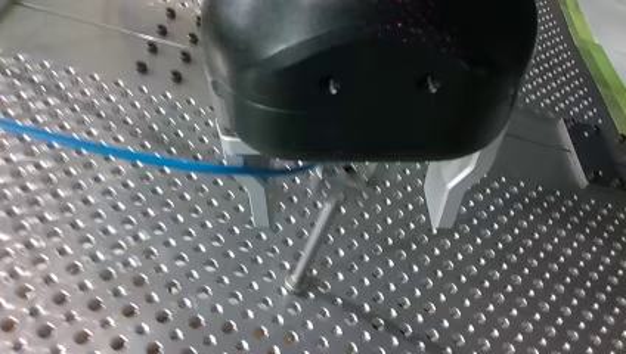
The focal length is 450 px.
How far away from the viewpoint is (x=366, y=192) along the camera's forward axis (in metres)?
0.379

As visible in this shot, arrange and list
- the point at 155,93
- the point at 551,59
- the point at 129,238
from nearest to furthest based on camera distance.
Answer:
the point at 129,238 → the point at 155,93 → the point at 551,59

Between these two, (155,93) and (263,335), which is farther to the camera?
(155,93)

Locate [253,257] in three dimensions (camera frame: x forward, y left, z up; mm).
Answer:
(316, 45, -49)

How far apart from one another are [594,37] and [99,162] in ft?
2.369

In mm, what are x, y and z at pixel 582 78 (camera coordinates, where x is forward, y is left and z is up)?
(602, -355, 145)

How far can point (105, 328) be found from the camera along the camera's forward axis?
0.868 ft

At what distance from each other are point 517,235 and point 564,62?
1.152ft

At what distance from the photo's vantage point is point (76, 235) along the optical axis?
0.292m

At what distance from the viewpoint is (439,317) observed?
325 millimetres

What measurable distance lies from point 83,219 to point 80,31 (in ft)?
0.667

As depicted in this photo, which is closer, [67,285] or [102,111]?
[67,285]

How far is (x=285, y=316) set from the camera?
296mm

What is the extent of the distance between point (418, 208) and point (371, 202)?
0.141 feet

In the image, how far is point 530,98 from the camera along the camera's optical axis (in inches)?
21.23

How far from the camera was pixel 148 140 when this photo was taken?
35.3 cm

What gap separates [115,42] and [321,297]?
0.977ft

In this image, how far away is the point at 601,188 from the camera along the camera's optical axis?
46.6 cm

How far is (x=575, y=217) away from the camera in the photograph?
0.429 metres

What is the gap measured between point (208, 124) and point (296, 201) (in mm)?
103

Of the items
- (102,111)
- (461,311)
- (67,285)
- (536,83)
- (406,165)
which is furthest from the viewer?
(536,83)

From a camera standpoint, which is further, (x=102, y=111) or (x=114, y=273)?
(x=102, y=111)

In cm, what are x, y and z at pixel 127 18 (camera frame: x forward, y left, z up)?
(43.6, 18.3, 16.3)
